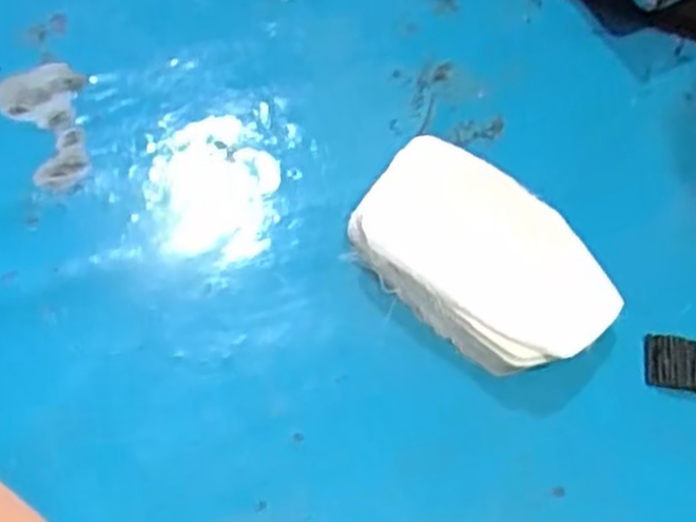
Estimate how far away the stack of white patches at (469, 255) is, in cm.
30.3
